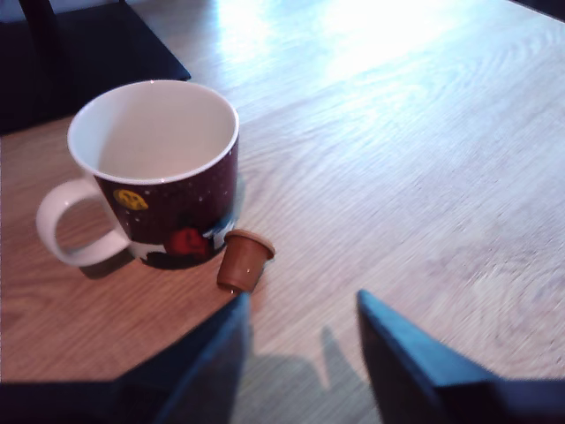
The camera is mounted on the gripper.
Q1. Depth of the spot at x=553, y=120 from the viewer?
A1. 350 millimetres

Q2. Depth of the spot at x=376, y=372 from the viewer?
A2. 111 millimetres

Q3. Depth of the spot at x=493, y=270 from the viewer?
A3. 241 millimetres

Q4. Depth of the spot at x=256, y=164 from the viewer?
A4. 299 millimetres

Q5. Depth of the spot at x=518, y=156 from the viewer?
A5. 315 millimetres

Q6. Depth of the spot at x=305, y=193 from the viewer?
A6. 281 millimetres

